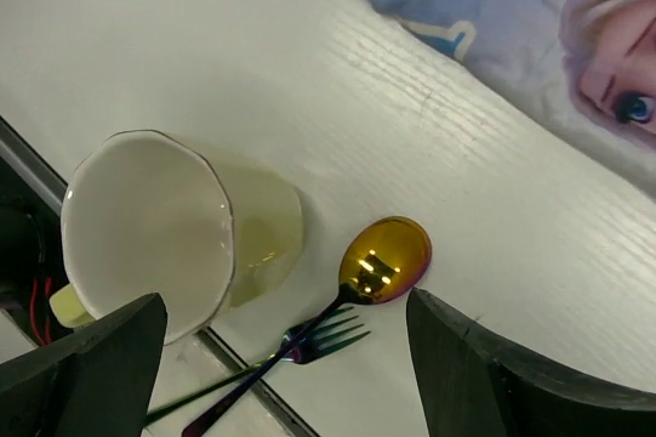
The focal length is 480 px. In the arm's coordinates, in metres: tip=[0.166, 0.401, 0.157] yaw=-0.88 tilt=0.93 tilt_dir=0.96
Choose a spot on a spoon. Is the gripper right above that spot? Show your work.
Spoon: pixel (387, 259)
Where the gripper would land: (365, 279)
Error right in the image ≈ 0.011 m
Error up in the image ≈ 0.010 m
Image right, in the arm's axes = (cos(yaw), sin(yaw)) = (cos(-0.88), sin(-0.88)) = (0.637, -0.771)
Image up, in the arm's axes = (-sin(yaw), cos(yaw)) = (0.771, 0.637)
Move = error right * image right + error up * image up = 0.011 * (0.637, -0.771) + 0.010 * (0.771, 0.637) = (0.015, -0.002) m
New position = tip + move = (0.166, 0.401) + (0.015, -0.002) = (0.181, 0.399) m
Length of the move = sqrt(0.015^2 + (-0.002)^2) = 0.015 m
Lined up (within 0.02 m)? 0.015 < 0.02, so yes
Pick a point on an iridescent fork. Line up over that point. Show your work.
Iridescent fork: pixel (330, 338)
Where the gripper would land: (365, 279)
Error right in the image ≈ -0.024 m
Error up in the image ≈ -0.035 m
Image right, in the arm's axes = (cos(yaw), sin(yaw)) = (cos(-0.88), sin(-0.88)) = (0.637, -0.771)
Image up, in the arm's axes = (-sin(yaw), cos(yaw)) = (0.771, 0.637)
Move = error right * image right + error up * image up = -0.024 * (0.637, -0.771) + (-0.035) * (0.771, 0.637) = (-0.042, -0.004) m
New position = tip + move = (0.166, 0.401) + (-0.042, -0.004) = (0.124, 0.397) m
Length of the move = sqrt((-0.042)^2 + (-0.004)^2) = 0.042 m
Already lined up (within 0.02 m)? 0.042 >= 0.02, so no
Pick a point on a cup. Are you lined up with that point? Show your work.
Cup: pixel (176, 219)
Where the gripper would land: (365, 279)
Error right in the image ≈ -0.086 m
Error up in the image ≈ 0.032 m
Image right, in the arm's axes = (cos(yaw), sin(yaw)) = (cos(-0.88), sin(-0.88)) = (0.637, -0.771)
Image up, in the arm's axes = (-sin(yaw), cos(yaw)) = (0.771, 0.637)
Move = error right * image right + error up * image up = -0.086 * (0.637, -0.771) + 0.032 * (0.771, 0.637) = (-0.030, 0.087) m
New position = tip + move = (0.166, 0.401) + (-0.030, 0.087) = (0.136, 0.488) m
Length of the move = sqrt((-0.030)^2 + 0.087^2) = 0.092 m
Lined up (within 0.02 m)? 0.092 >= 0.02, so no
